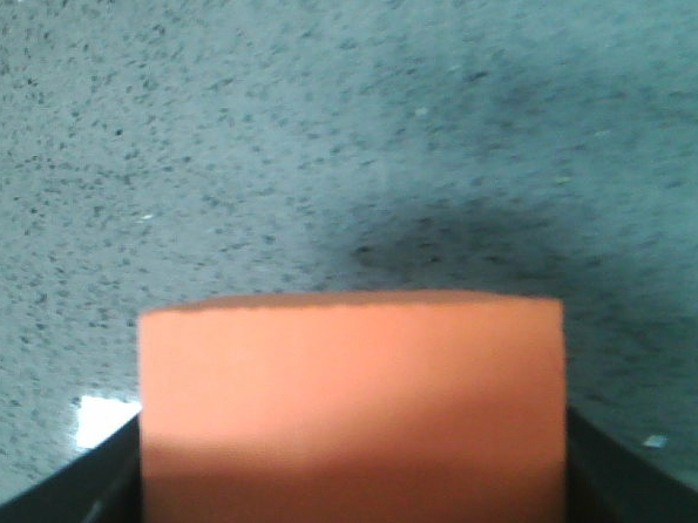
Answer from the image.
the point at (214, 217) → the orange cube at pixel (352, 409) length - 138 millimetres
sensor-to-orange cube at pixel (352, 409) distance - 76 millimetres
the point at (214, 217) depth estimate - 200 millimetres
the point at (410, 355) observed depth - 77 millimetres
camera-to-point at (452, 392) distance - 77 millimetres
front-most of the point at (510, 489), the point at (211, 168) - The point at (510, 489)
